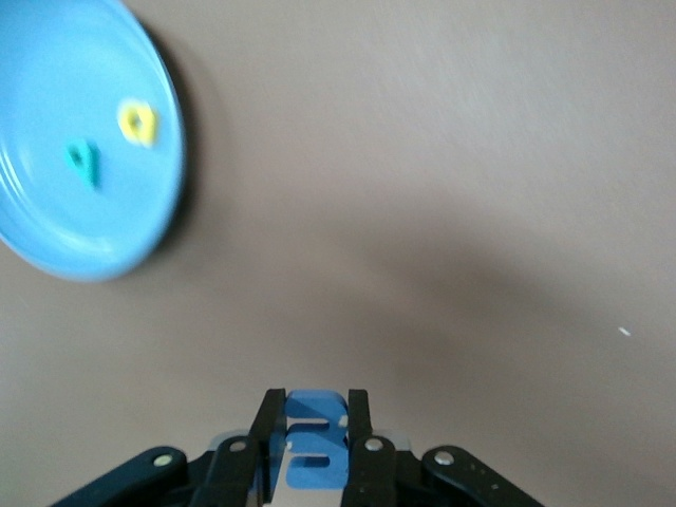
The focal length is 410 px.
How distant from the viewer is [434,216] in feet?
0.804

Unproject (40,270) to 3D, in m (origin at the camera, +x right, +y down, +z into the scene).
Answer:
(-0.253, 0.011, 0.341)

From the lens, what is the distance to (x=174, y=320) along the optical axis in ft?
1.032

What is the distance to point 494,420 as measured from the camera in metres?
0.263

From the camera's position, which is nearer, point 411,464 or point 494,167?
point 411,464

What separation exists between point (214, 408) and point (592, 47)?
13.40 inches

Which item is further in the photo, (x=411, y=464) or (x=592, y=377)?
(x=592, y=377)

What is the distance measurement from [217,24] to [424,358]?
250 mm

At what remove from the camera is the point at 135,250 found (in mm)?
280

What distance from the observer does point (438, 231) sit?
0.246m

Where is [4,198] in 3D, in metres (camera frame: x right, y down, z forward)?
(-0.259, -0.046, 0.312)

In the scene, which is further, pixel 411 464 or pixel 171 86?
pixel 171 86

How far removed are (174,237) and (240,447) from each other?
21.6cm

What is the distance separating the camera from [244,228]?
0.922 ft

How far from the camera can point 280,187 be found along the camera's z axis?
268mm

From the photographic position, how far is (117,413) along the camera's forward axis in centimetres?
35.3

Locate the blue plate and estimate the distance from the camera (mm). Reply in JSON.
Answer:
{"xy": [41, 228], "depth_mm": 312}

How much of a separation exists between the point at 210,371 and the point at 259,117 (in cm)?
19.2
